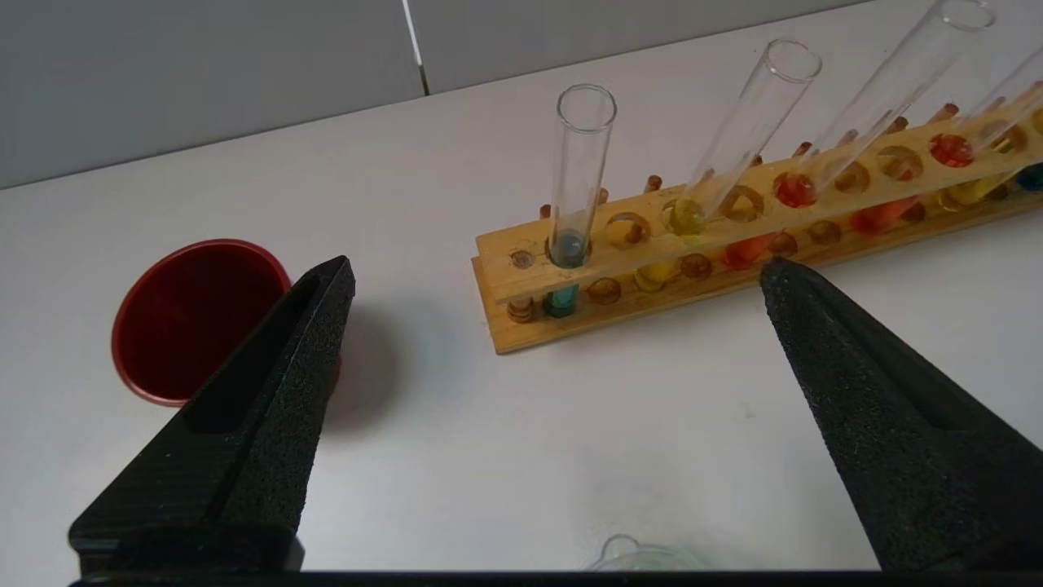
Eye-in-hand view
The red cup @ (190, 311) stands 9 centimeters high.
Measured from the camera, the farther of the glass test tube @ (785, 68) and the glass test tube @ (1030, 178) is the glass test tube @ (1030, 178).
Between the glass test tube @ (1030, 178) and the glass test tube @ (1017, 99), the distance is 14 centimeters.
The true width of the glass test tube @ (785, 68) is 2 centimeters.
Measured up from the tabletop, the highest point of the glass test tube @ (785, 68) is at 19 centimeters.
